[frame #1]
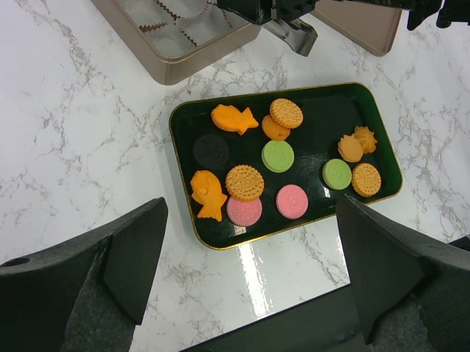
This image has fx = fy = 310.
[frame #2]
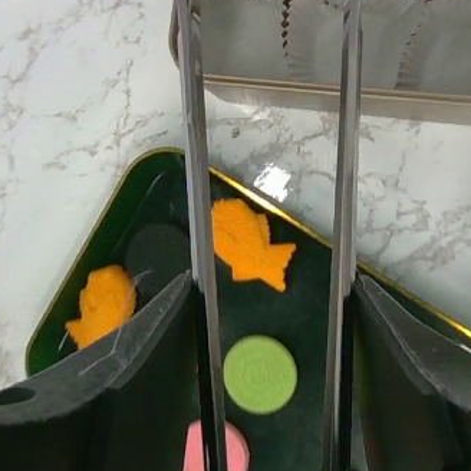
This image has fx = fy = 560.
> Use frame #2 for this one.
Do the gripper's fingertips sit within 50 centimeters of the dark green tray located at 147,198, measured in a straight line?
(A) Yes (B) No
A
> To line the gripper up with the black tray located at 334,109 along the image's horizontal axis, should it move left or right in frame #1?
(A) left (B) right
B
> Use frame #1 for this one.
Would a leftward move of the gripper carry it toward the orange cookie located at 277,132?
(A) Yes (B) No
B
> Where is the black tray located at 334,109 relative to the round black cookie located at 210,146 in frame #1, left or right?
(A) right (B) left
A
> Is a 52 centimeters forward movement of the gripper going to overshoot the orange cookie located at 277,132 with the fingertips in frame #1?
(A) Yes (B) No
A
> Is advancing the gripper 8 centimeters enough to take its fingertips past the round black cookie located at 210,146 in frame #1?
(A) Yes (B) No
B
